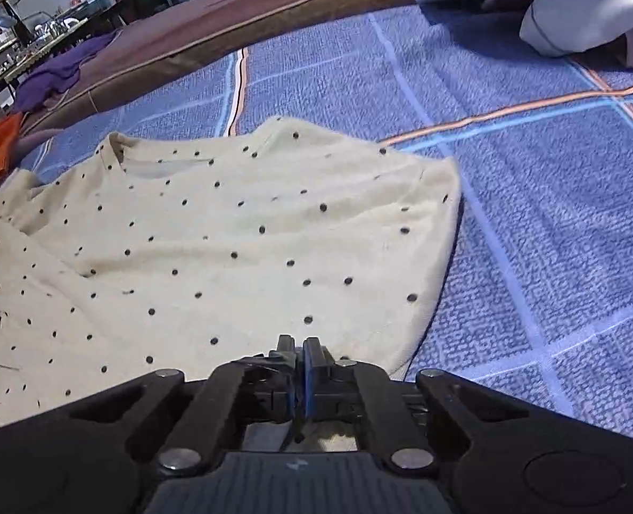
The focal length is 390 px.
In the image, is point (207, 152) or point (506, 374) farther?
point (207, 152)

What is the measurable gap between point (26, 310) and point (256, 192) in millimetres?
206

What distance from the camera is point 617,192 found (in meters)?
0.186

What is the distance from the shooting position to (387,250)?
19.8cm

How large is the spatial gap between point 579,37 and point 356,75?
0.213 meters

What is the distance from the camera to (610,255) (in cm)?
16.4

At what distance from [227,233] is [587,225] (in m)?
0.215

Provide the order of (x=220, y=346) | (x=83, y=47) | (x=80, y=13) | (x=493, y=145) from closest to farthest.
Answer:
(x=220, y=346)
(x=493, y=145)
(x=83, y=47)
(x=80, y=13)

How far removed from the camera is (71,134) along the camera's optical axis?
0.476m

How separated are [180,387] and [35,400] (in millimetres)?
201

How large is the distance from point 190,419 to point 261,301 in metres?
0.137

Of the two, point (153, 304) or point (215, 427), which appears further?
point (153, 304)

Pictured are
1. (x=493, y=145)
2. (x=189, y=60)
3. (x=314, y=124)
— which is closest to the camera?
(x=493, y=145)

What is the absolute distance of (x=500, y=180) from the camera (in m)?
0.219

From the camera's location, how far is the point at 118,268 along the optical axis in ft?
0.825

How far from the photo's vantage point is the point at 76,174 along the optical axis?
37.1 centimetres

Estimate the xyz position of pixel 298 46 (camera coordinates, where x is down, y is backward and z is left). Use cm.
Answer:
(-23.5, -40.2, 1.8)

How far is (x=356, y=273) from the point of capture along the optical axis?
196mm

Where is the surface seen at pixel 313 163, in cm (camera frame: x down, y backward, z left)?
(-6.4, -26.6, 0.2)

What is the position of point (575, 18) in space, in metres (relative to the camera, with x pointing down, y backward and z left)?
(-0.203, -0.244, -0.228)

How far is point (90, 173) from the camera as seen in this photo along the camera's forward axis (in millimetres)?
356

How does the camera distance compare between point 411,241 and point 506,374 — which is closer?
point 506,374

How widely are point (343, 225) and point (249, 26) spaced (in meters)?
0.780
